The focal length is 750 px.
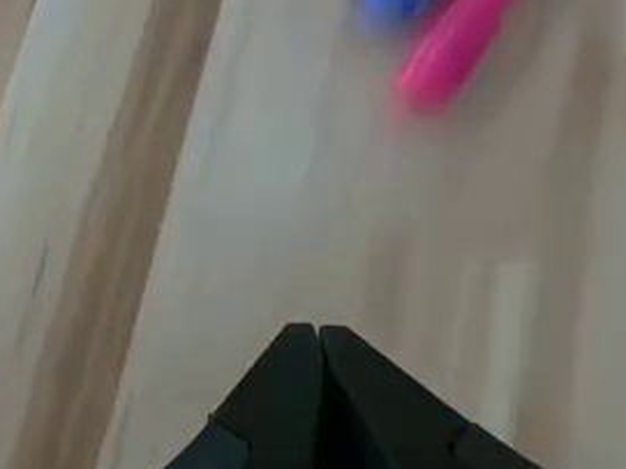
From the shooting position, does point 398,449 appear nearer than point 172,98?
Yes

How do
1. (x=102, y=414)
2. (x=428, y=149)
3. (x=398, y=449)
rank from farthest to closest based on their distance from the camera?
(x=428, y=149) > (x=102, y=414) > (x=398, y=449)

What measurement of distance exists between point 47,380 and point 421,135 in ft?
0.341

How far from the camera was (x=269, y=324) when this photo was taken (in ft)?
0.556

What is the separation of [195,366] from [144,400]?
13mm

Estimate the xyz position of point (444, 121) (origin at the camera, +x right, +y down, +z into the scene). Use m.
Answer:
(0.032, -0.028, 0.185)

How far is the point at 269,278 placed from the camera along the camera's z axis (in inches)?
6.75

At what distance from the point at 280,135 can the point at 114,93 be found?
0.134 feet

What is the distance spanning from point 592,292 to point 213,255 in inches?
3.53

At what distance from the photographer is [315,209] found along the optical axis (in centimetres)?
17.6

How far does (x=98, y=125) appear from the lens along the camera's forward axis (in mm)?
173

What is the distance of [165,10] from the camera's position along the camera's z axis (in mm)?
182

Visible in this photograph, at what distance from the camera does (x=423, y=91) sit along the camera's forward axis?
0.179m

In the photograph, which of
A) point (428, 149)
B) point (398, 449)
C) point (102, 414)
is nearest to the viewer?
point (398, 449)

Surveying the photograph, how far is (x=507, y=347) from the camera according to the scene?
0.176 m

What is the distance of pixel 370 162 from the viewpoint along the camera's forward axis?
0.181m

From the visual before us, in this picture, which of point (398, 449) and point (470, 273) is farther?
point (470, 273)

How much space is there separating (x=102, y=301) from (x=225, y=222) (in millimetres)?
33

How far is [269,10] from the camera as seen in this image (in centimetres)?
18.5

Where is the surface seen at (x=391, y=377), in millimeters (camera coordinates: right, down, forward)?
(9, 17, 88)

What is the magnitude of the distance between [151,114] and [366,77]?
5.3 cm

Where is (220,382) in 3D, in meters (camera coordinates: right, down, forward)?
(-0.021, 0.033, 0.165)
